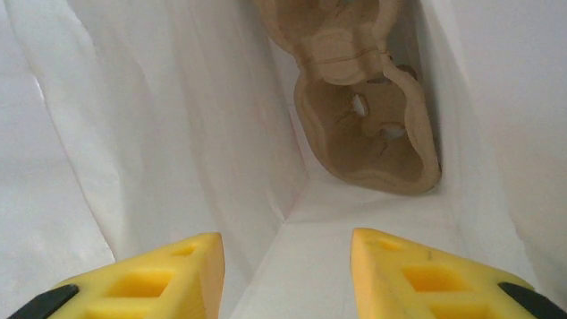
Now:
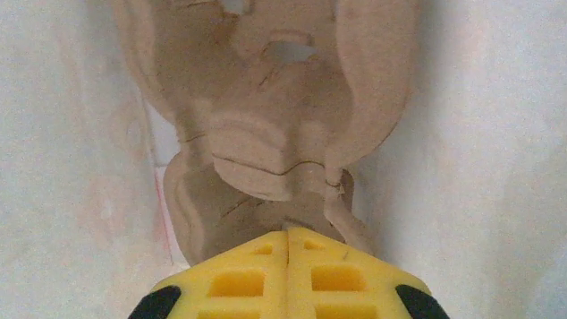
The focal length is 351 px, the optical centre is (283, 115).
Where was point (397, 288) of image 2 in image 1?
on the gripper
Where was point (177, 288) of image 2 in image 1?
on the gripper
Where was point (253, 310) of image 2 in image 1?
on the gripper
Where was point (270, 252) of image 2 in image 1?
on the gripper
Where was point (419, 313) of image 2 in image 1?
on the gripper
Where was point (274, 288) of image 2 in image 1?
on the gripper
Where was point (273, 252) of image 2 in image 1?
on the gripper
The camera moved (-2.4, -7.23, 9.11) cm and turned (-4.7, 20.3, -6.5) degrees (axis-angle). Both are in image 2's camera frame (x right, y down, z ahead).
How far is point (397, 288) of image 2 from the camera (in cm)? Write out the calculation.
Match in image 1: it moves with the camera, so can't triangulate
Depth ≈ 6.2 cm
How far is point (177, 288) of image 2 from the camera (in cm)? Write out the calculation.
Match in image 1: it moves with the camera, so can't triangulate
Depth ≈ 6.3 cm
